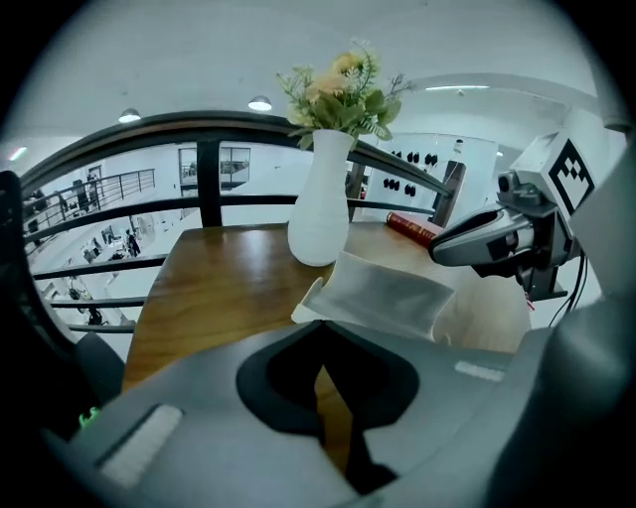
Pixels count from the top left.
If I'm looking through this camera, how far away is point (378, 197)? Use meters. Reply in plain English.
It's about 4.34 m away.
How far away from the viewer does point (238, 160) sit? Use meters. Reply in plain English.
4.17 m.
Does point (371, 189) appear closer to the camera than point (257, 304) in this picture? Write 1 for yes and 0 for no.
0
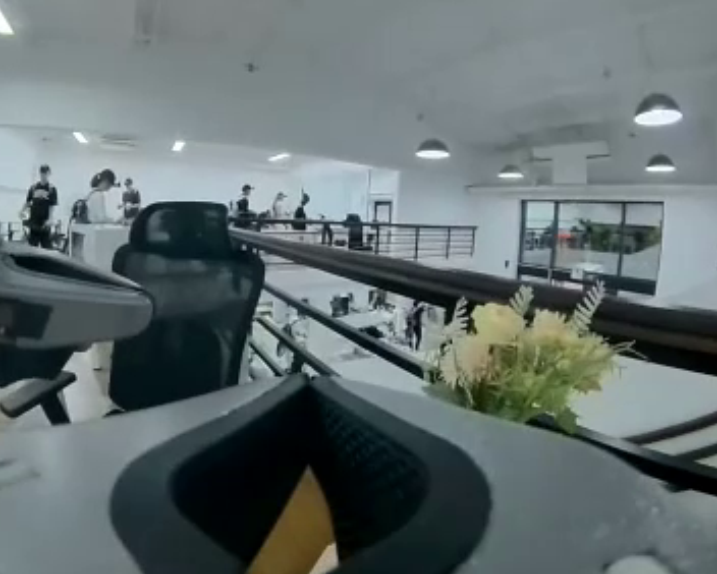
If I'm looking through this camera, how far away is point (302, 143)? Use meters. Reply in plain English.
It's about 3.87 m away.
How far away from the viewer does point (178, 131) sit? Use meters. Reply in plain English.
3.06 m.
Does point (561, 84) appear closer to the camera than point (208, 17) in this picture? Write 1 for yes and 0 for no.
0
